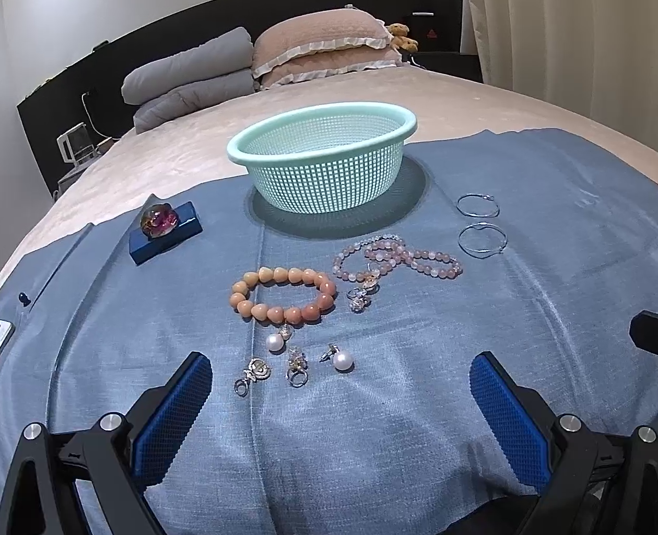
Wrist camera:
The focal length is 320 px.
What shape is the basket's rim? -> Round
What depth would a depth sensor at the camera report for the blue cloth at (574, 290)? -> about 19.1cm
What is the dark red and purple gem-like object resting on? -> It is resting on a small dark blue box.
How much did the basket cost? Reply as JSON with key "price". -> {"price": "can't tell from the photo"}
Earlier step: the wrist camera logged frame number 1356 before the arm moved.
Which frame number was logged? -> Frame 1356
